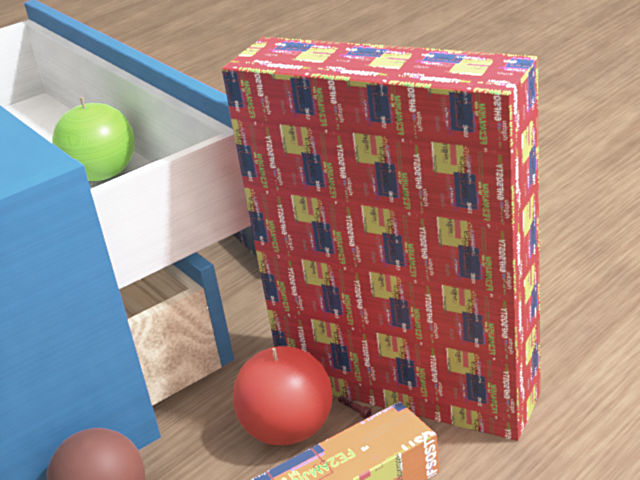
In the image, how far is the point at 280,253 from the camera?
0.723 meters

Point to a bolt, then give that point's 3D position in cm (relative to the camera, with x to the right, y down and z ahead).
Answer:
(356, 407), at (2.8, 12.7, 75.6)

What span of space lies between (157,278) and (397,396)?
0.728 feet

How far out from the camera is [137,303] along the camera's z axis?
893 mm

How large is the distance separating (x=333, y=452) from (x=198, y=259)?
0.188 meters

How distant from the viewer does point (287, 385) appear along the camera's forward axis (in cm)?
70.4

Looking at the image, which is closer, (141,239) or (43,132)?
(141,239)

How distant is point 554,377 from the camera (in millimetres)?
767

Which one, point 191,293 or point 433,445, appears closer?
point 433,445

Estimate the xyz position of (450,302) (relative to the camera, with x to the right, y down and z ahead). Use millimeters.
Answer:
(88, 42, 673)

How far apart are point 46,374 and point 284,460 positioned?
0.595 feet

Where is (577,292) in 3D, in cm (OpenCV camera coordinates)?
(22.0, 4.5, 85.3)

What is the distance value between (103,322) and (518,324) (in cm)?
28.4

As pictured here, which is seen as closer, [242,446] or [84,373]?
[84,373]

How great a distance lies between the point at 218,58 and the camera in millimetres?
1416

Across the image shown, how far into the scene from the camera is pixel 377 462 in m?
0.664

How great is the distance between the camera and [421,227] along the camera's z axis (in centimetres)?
65.1

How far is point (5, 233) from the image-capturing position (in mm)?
623
